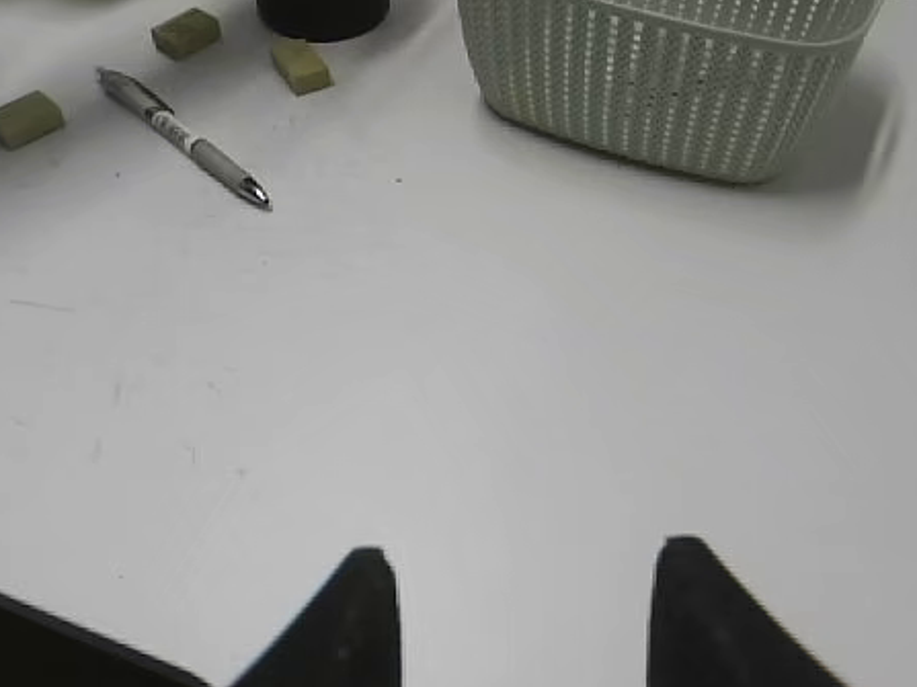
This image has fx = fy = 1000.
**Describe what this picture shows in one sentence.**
A robot gripper's dark fingers reach over a white table that holds a pen, three small blocks, a grey-green woven-look basket and part of a round black object.

**Give the fingertip-relative position of the basket near x=669, y=60, gripper frame. Use millimeters.**
71 mm to the right, then 28 mm up, then 384 mm forward

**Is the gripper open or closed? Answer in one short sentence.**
The gripper is open.

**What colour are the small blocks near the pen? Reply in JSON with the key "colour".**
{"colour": "yellowish-brown"}

